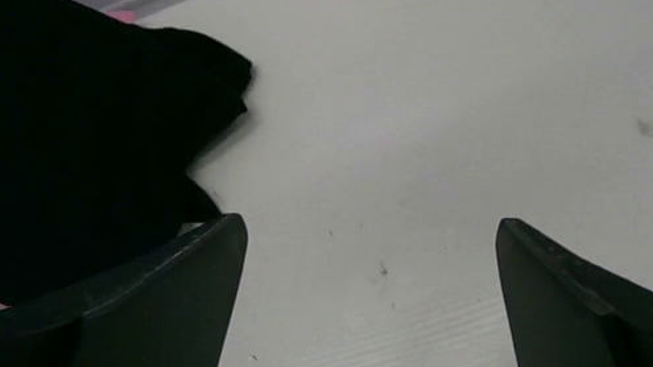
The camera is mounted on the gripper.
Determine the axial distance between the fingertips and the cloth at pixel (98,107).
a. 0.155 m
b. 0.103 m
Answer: a. 0.155 m
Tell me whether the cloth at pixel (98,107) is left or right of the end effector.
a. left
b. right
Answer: a. left
